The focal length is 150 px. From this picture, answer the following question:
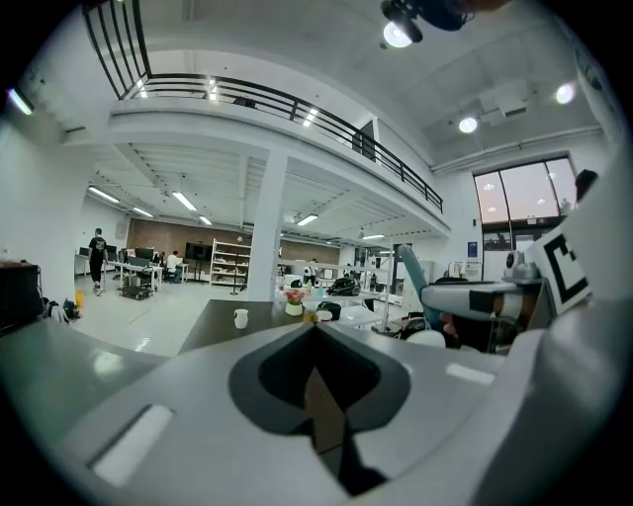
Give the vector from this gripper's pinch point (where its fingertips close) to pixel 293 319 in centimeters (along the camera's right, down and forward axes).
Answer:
(-15.4, 39.9, 84.2)

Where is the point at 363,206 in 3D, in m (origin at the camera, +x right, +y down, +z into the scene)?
(1.145, -1.106, 3.332)

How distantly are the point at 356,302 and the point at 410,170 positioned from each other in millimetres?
3883

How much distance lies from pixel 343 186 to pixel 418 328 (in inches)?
77.04

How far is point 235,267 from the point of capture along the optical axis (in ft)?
17.854

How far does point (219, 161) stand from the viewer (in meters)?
1.883

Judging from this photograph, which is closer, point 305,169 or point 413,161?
point 305,169

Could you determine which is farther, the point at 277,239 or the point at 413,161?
the point at 413,161

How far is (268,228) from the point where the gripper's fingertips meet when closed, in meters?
1.404

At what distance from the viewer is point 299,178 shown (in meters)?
2.398

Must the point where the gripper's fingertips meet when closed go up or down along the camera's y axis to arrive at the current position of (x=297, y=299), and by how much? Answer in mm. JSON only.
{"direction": "down", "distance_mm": 272}

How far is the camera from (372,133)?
288.6cm

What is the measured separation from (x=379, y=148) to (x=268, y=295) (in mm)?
3388

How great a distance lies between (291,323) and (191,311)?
3.242 m

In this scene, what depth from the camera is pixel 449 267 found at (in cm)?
361.7

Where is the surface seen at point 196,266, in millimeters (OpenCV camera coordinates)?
(-4751, 542, 5061)

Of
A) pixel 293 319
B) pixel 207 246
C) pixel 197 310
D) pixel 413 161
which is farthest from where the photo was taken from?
pixel 207 246

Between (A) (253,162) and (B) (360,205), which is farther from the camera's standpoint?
(B) (360,205)

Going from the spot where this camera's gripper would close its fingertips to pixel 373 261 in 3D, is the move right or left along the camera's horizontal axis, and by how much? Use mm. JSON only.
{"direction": "right", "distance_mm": 954}

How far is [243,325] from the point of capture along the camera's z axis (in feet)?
2.334

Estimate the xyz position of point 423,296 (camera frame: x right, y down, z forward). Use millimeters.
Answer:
(117, 48, 136)

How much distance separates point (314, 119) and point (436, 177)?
16.813 feet

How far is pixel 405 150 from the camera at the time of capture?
3.350 meters

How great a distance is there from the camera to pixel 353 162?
185.6 cm

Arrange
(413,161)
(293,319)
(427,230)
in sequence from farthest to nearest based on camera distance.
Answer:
(427,230) → (413,161) → (293,319)

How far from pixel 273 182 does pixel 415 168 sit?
4451 millimetres

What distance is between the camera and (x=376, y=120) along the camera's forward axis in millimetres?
2829
